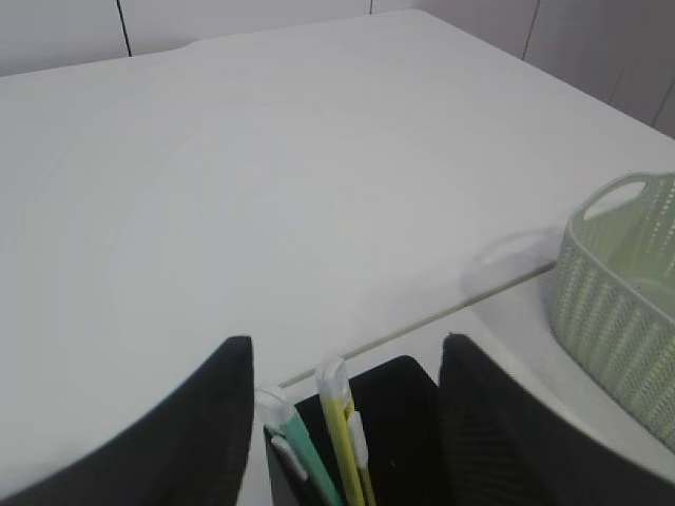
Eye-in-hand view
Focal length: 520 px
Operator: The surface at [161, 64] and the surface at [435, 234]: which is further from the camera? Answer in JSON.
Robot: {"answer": "surface at [161, 64]"}
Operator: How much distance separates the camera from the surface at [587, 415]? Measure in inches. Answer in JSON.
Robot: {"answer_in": 13}
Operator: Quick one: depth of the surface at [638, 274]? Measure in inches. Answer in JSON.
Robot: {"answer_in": 16}
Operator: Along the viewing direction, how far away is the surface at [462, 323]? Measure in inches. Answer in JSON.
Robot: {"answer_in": 15}
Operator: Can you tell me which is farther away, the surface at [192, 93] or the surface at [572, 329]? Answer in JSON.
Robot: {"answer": "surface at [192, 93]"}
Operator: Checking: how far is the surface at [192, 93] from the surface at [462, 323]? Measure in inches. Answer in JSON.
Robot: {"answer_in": 18}
